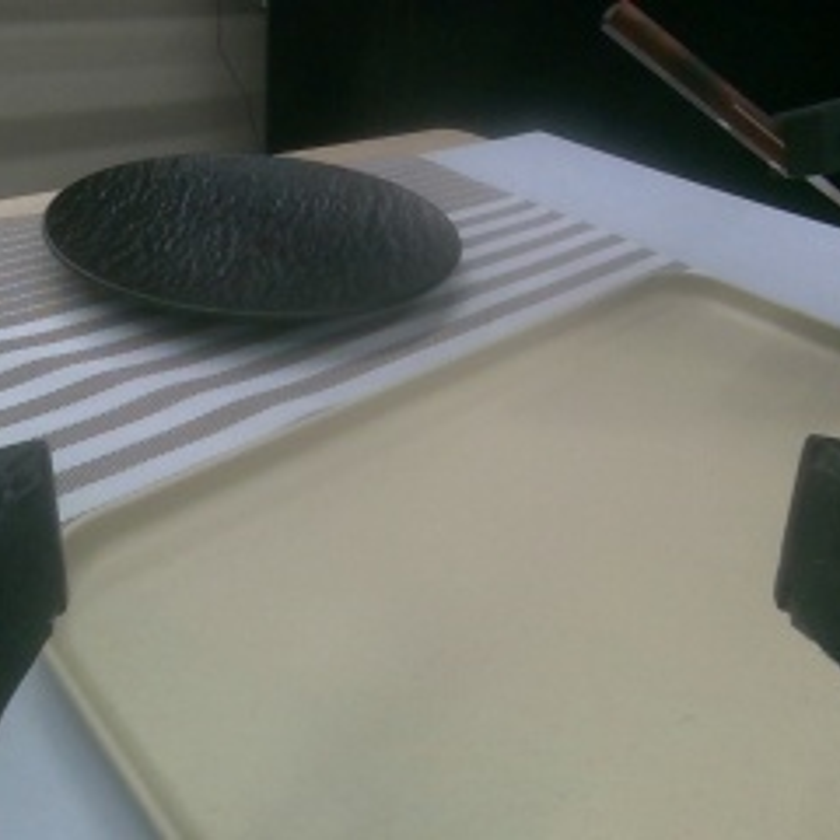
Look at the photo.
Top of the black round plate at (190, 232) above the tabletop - 2 centimeters
